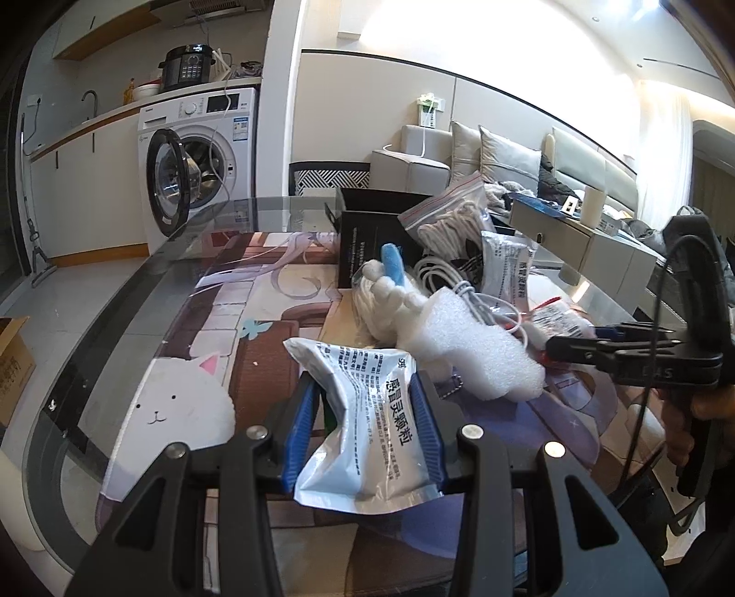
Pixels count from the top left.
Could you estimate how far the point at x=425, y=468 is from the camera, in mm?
~89 mm
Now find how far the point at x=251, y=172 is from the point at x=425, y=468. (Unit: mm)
~1332 mm
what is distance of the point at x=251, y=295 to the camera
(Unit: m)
~0.238 m
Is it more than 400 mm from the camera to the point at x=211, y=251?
no
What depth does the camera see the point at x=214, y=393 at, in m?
~0.145 m
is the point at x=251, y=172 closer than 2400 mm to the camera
yes
